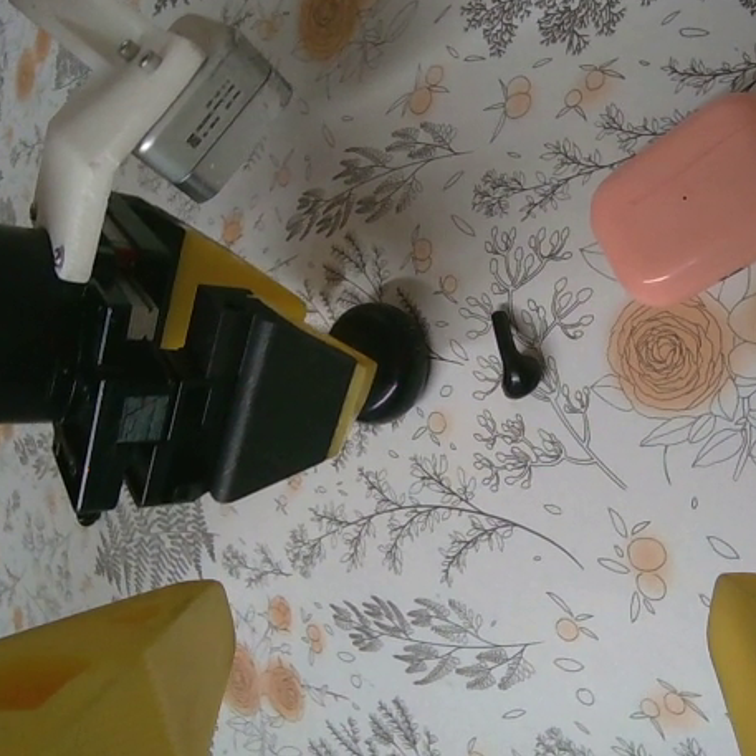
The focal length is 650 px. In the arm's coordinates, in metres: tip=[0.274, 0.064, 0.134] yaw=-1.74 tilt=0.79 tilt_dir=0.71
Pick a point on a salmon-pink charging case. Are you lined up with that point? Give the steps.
Salmon-pink charging case: at (707, 196)
Where the gripper would land if lowered vertically: (722, 485)
Gap right in the picture ≈ 0.005 m, ignoring height (the point only appears left of the landing spot because of the viewpoint)
Gap up in the picture ≈ 0.081 m
Picture right, in the arm's axes = (cos(yaw), sin(yaw)) = (cos(-1.74), sin(-1.74)) = (-0.168, -0.986)
Picture up, in the arm's axes = (-sin(yaw), cos(yaw)) = (0.986, -0.168)
Move = gap right × picture right + gap up × picture up = 0.005 × (-0.168, -0.986) + 0.081 × (0.986, -0.168) = (0.079, -0.019) m
Target = tip + move = (0.274, 0.064) + (0.079, -0.019) = (0.353, 0.045) m
Length of the move = √(0.079² + (-0.019)²) = 0.081 m
Lined up (within 0.02 m)? 0.081 ≥ 0.02, so no
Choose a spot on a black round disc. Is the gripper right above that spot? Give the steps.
Black round disc: at (384, 363)
Where the gripper would land if lowered vertically: (722, 485)
Gap right in the picture ≈ -0.117 m
Gap up in the picture ≈ 0.040 m
Picture right, in the arm's axes = (cos(yaw), sin(yaw)) = (cos(-1.74), sin(-1.74)) = (-0.168, -0.986)
Picture up, in the arm's axes = (-sin(yaw), cos(yaw)) = (0.986, -0.168)
Move = gap right × picture right + gap up × picture up = -0.117 × (-0.168, -0.986) + 0.040 × (0.986, -0.168) = (0.059, 0.109) m
Target = tip + move = (0.274, 0.064) + (0.059, 0.109) = (0.333, 0.173) m
Length of the move = √(0.059² + 0.109²) = 0.124 m
Lined up (within 0.02 m)? 0.124 ≥ 0.02, so no
